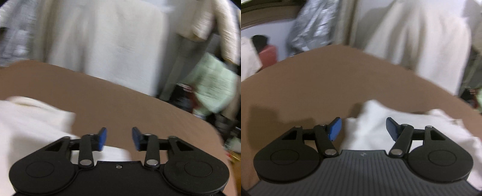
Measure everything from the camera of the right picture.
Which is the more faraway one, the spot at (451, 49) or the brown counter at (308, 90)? That's the spot at (451, 49).
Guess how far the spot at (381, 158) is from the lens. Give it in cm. Estimated at 5.9 cm.
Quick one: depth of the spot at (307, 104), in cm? 24.4 cm or so.
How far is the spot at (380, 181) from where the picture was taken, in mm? It's 43 mm away.
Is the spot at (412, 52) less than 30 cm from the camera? No
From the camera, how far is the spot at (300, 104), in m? Close to 0.237 m.
